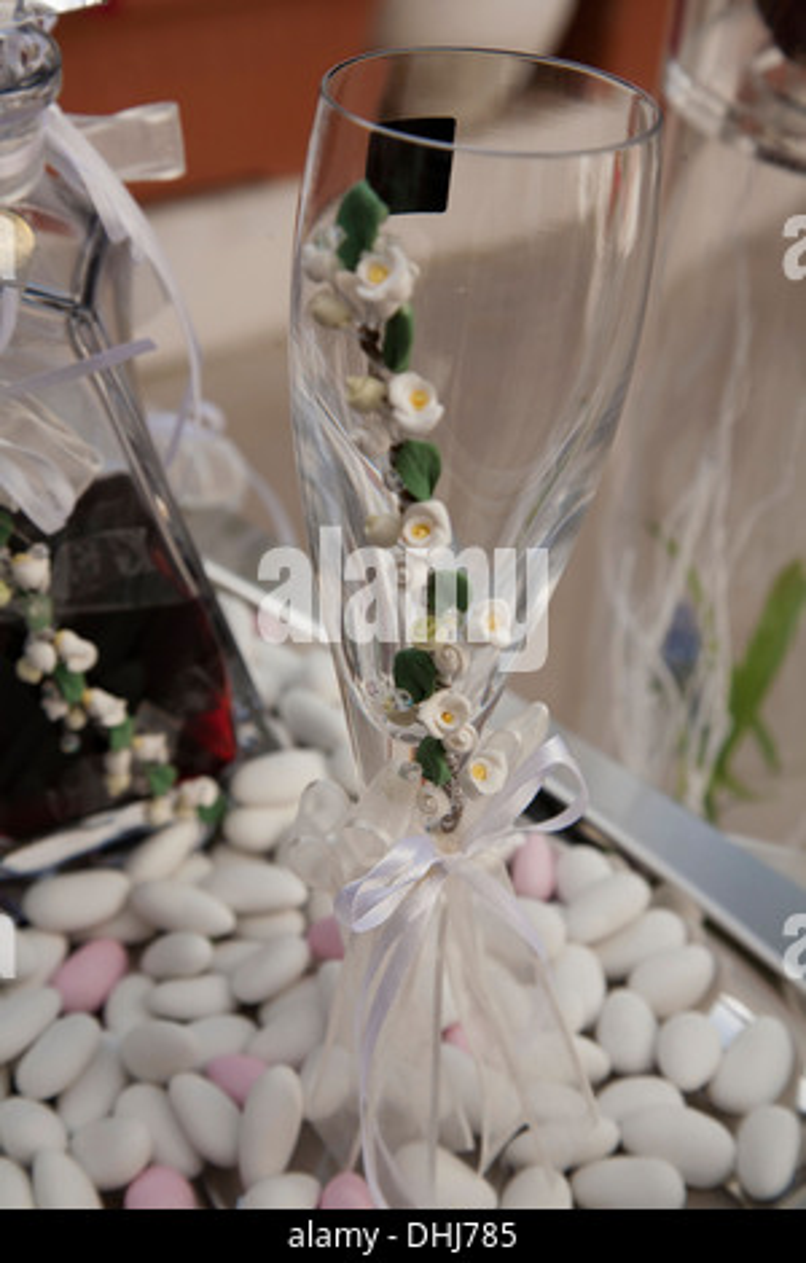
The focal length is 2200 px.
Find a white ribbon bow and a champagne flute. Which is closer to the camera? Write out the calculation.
White ribbon bow: pixel (417, 904), depth ≈ 45.0 cm
Champagne flute: pixel (458, 361), depth ≈ 39.8 cm
Comparison: 39.8 < 45.0
Closer: champagne flute
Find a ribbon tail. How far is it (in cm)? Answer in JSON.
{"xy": [382, 1043], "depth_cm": 47.1}
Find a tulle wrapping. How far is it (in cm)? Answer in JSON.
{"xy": [428, 987], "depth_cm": 47.6}
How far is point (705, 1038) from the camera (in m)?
0.503
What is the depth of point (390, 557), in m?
0.412
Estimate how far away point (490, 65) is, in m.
0.424
